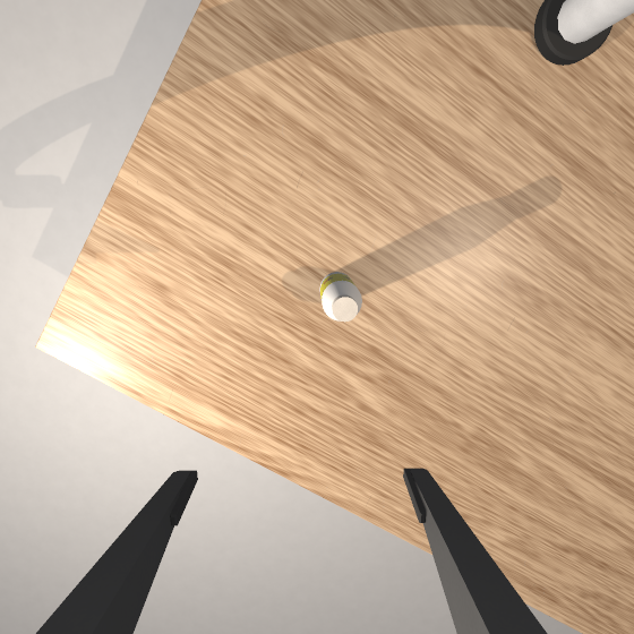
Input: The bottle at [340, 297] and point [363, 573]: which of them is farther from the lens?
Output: point [363, 573]
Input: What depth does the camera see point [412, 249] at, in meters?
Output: 0.543 meters
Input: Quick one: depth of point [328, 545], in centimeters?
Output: 184.4 centimeters
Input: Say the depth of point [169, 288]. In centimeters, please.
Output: 55.0 centimeters
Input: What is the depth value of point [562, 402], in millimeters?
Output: 616 millimeters
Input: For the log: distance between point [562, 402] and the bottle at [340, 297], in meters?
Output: 0.453 meters
